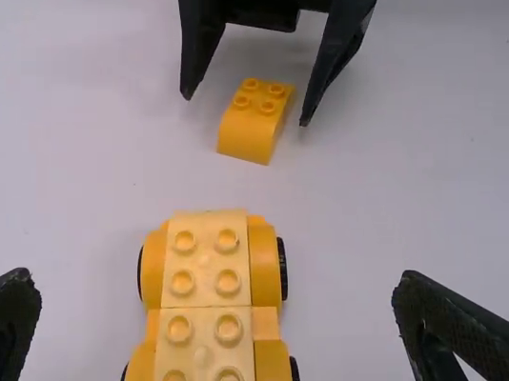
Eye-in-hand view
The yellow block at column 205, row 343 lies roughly 3.7 centimeters from the fingertips.
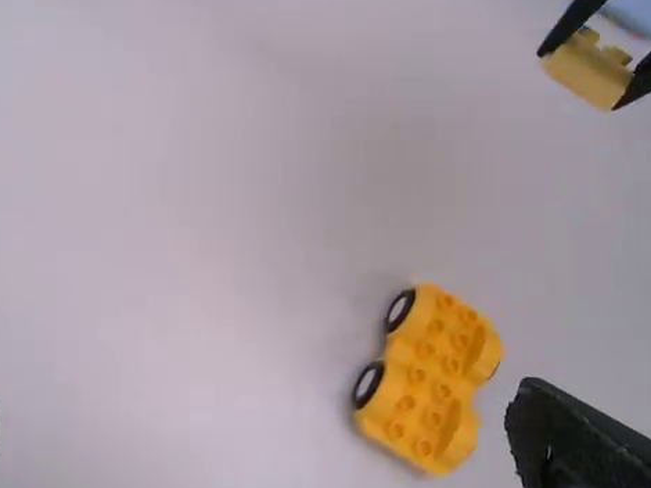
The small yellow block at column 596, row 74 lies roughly 21.2 centimeters from the fingertips.
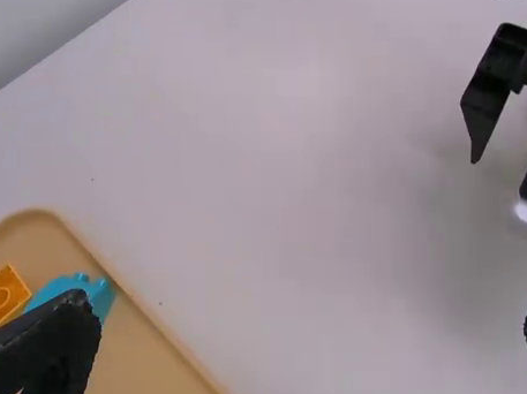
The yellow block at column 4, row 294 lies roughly 26.8 centimeters from the fingertips.
